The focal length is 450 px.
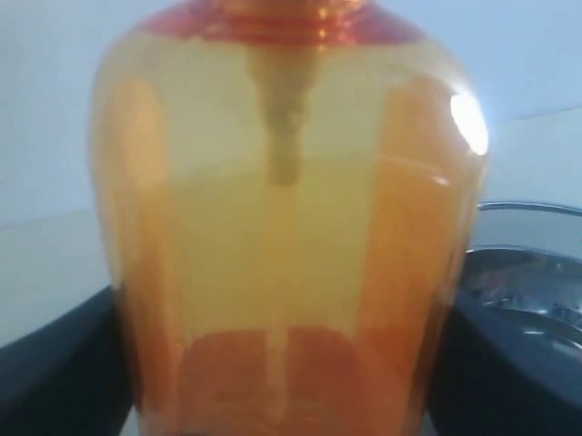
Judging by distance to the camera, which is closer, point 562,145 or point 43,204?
point 43,204

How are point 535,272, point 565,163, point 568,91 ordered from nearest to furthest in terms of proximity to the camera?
point 535,272 < point 565,163 < point 568,91

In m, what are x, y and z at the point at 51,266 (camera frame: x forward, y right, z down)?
(0.355, -0.187, 0.054)

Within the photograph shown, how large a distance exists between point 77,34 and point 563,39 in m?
0.650

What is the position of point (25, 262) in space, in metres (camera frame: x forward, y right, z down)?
(0.361, -0.211, 0.052)

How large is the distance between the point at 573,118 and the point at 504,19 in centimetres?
19.7

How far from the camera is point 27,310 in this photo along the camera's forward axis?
310 mm

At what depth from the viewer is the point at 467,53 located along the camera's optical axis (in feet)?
1.914

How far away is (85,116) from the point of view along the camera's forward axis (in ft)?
1.307

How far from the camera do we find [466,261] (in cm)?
25.7

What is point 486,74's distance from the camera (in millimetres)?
617

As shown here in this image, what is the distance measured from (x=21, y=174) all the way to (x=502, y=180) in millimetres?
470

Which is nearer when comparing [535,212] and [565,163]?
[535,212]

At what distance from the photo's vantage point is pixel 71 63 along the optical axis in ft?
1.225

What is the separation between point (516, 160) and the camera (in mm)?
531

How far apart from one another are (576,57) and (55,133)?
0.728 m

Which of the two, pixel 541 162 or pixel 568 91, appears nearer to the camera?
pixel 541 162

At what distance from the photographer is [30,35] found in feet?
1.149

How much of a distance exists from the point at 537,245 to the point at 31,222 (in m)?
0.414

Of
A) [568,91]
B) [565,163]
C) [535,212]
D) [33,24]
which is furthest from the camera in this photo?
[568,91]

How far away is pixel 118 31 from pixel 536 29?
550mm

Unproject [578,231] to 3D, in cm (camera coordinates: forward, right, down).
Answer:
(28.6, 18.3, 2.1)

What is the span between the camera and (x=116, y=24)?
0.376 metres
